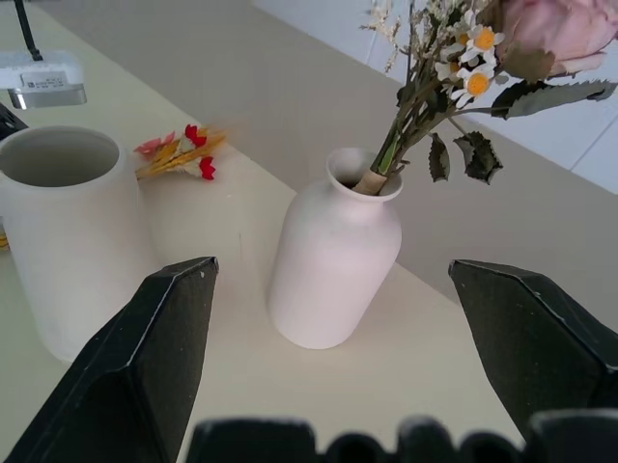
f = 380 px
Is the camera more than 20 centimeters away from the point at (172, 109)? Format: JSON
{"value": true}
